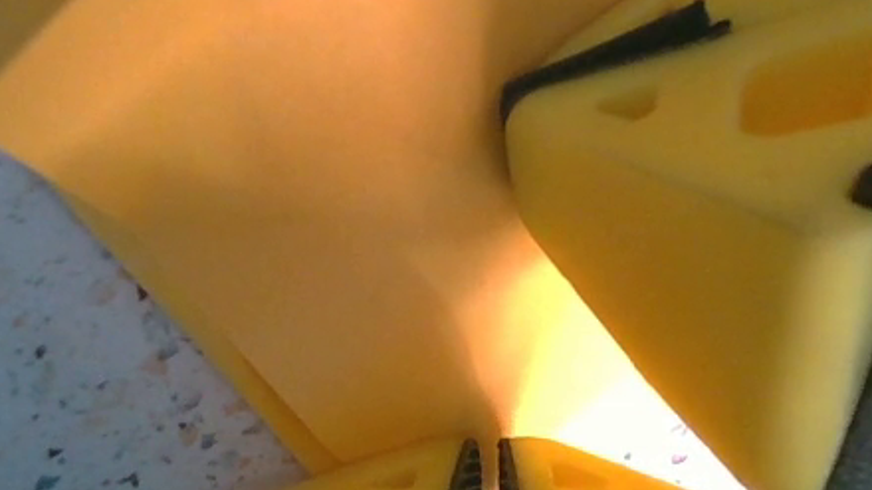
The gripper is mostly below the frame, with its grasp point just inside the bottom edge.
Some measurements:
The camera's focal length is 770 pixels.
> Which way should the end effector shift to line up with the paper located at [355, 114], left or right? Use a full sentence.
For alignment with the paper located at [355, 114], the direction of travel is left.
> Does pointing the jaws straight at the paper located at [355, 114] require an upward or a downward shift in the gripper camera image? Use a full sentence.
To line up on the paper located at [355, 114], the camera view shows the gripper should go up.
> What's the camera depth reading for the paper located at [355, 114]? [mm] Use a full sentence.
The camera depth at the paper located at [355, 114] is 67 millimeters.
